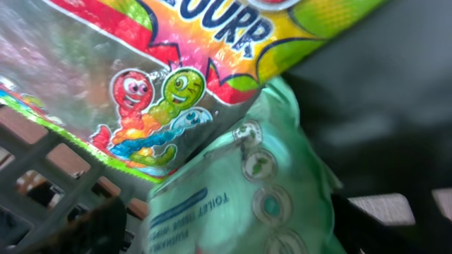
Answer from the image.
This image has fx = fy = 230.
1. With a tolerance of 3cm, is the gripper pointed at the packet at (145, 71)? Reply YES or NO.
NO
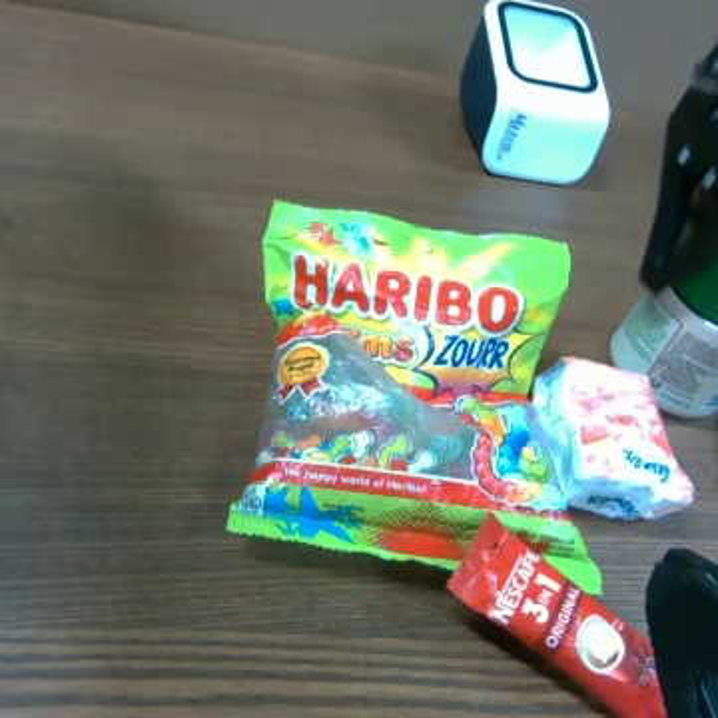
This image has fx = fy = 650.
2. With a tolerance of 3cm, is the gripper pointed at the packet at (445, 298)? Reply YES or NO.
NO
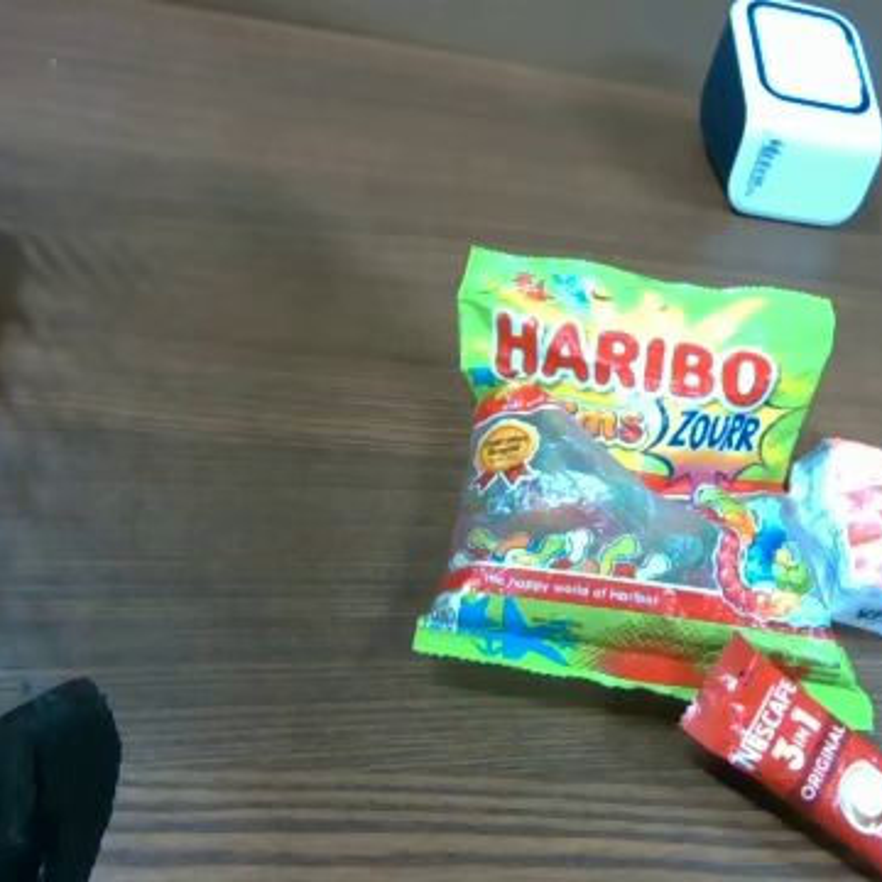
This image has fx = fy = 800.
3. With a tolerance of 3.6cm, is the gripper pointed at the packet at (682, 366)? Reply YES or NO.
NO
